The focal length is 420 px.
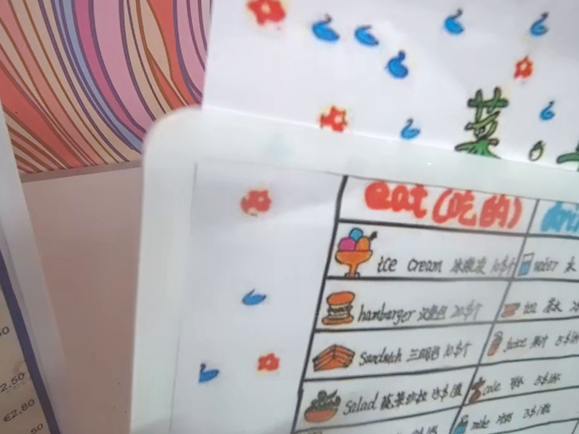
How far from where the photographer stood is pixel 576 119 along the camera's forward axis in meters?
0.115

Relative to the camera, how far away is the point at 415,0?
9.2 centimetres

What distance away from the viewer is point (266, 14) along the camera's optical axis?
87 millimetres

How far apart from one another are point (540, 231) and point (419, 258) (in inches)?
1.71

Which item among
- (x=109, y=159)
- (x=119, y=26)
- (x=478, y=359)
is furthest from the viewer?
(x=109, y=159)

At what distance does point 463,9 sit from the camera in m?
0.095

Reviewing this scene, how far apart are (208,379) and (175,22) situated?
512 millimetres

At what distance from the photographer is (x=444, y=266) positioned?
0.122 meters

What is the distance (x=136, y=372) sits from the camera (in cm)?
10.8

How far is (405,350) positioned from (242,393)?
5.1 centimetres

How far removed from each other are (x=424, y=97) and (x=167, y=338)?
84mm

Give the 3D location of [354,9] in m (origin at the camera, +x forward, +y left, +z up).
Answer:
(0.091, -0.015, 0.042)

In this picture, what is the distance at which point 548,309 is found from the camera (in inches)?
5.45

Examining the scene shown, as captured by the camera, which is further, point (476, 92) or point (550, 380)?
point (550, 380)

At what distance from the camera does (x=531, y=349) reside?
142 millimetres

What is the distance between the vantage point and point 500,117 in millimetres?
109

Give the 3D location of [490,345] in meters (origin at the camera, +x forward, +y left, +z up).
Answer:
(0.138, -0.070, -0.042)

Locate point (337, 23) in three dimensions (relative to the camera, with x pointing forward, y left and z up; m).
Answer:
(0.092, -0.011, 0.039)

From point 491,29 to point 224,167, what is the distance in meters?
0.071

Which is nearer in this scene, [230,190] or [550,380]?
[230,190]

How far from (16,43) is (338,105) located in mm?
481

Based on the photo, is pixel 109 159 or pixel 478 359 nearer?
pixel 478 359

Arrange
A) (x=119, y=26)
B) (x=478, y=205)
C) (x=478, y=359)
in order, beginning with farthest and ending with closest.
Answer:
(x=119, y=26)
(x=478, y=359)
(x=478, y=205)
